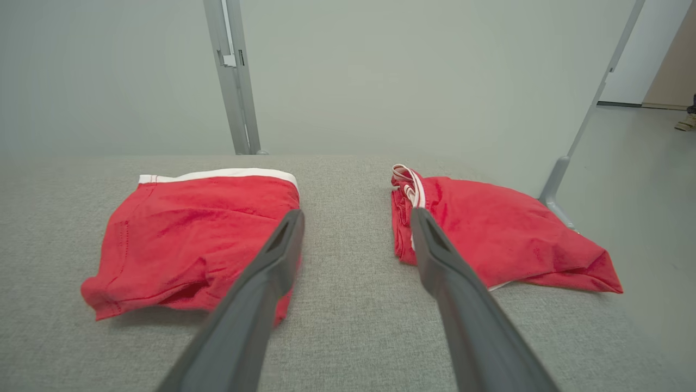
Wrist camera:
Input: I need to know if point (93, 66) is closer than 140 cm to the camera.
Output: yes
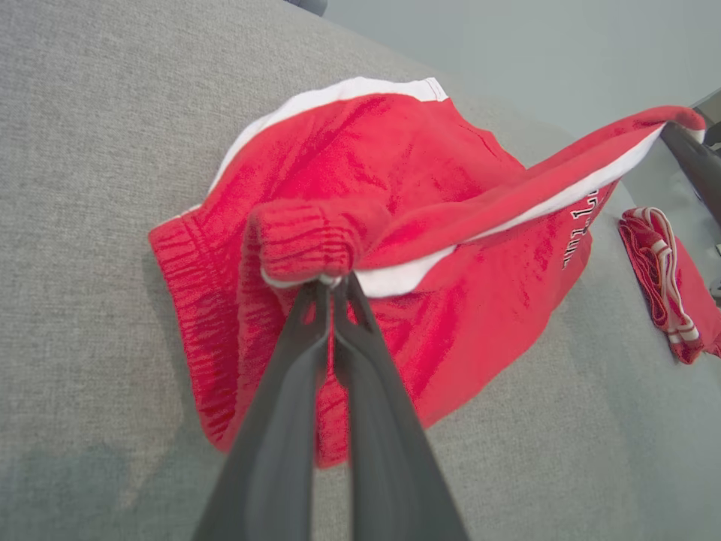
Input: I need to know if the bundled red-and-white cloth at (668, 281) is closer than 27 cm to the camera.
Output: no
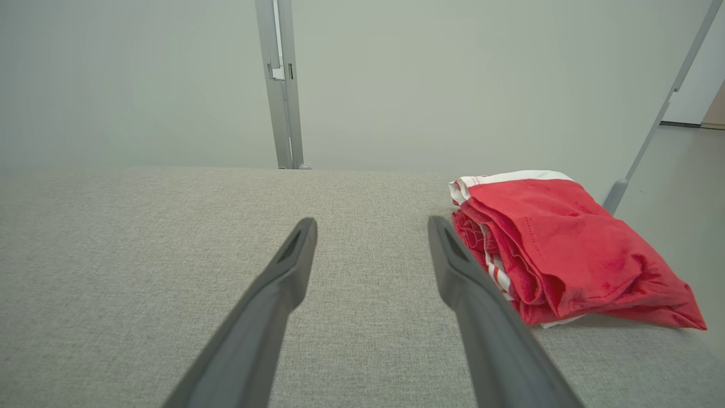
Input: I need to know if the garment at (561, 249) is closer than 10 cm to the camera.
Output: no
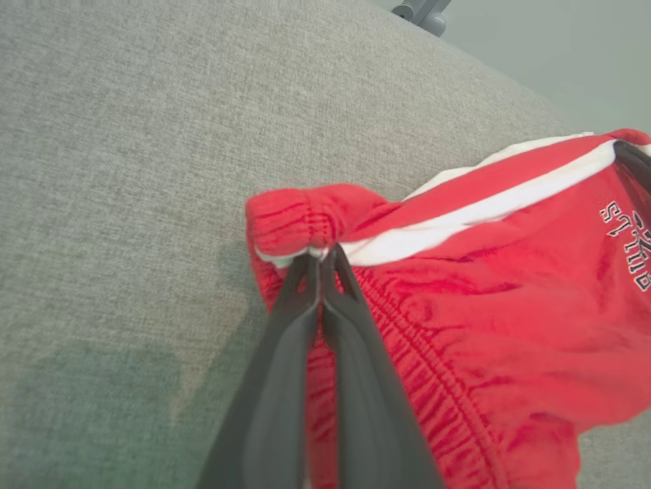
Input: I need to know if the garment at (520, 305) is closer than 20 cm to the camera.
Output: yes
